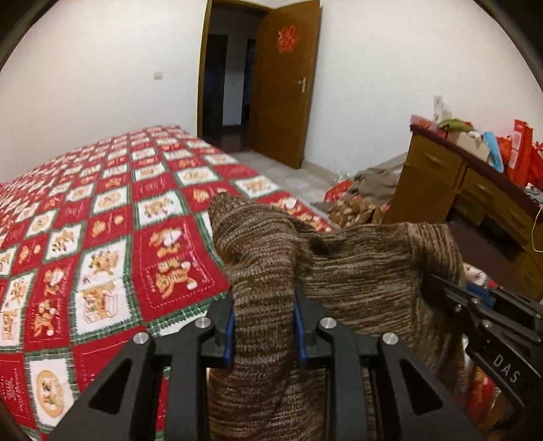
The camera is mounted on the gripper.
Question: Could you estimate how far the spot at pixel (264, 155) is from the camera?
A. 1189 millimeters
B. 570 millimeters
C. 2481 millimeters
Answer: C.

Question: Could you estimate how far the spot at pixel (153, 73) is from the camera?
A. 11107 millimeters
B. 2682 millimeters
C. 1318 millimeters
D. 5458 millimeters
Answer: C.

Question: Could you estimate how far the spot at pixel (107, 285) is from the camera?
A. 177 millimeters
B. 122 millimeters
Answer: A.

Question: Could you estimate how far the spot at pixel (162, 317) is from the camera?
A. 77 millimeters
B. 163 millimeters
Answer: B.

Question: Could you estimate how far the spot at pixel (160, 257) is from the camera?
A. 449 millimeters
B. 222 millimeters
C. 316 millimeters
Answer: B.

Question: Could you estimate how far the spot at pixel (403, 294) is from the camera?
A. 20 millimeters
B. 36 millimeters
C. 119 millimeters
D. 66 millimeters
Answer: C.

